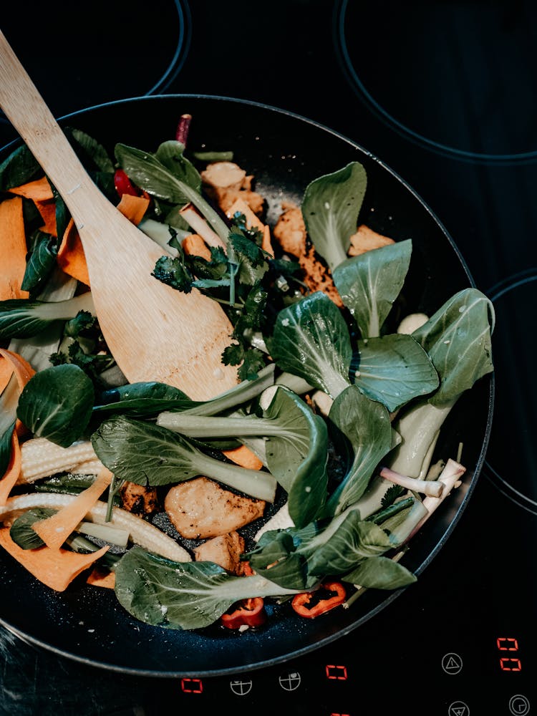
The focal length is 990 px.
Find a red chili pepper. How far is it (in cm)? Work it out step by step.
Position in the image: (319, 603)
Edges: (294, 610), (345, 590)
Span in pixels = sqrt((345 - 294)**2 + (610 - 590)**2) = 55 px
Physical span ~ 2.5 cm
Depth = focal length * physical span / span in pixels = 990 * 2.5 / 55 = 45.0 cm
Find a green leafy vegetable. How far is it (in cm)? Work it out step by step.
Position in the image: (453, 369)
Edges: (404, 474), (479, 291)
Span in pixels = sqrt((479 - 404)**2 + (474 - 291)**2) = 198 px
Physical span ~ 9.2 cm
Depth = focal length * physical span / span in pixels = 990 * 9.2 / 198 = 46.0 cm
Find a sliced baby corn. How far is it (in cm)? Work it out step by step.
Position in the image: (55, 459)
Edges: (21, 461), (97, 457)
Span in pixels = sqrt((97 - 21)**2 + (461 - 457)**2) = 76 px
Physical span ~ 3.6 cm
Depth = focal length * physical span / span in pixels = 990 * 3.6 / 76 = 46.9 cm
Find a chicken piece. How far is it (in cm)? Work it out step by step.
Position in the image: (303, 253)
Edges: (282, 204), (340, 307)
Span in pixels = sqrt((340 - 282)**2 + (307 - 204)**2) = 118 px
Physical span ~ 6.1 cm
Depth = focal length * physical span / span in pixels = 990 * 6.1 / 118 = 51.2 cm
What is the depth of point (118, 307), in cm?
47.7
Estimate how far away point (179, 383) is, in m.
0.477
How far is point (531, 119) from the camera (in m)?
0.540
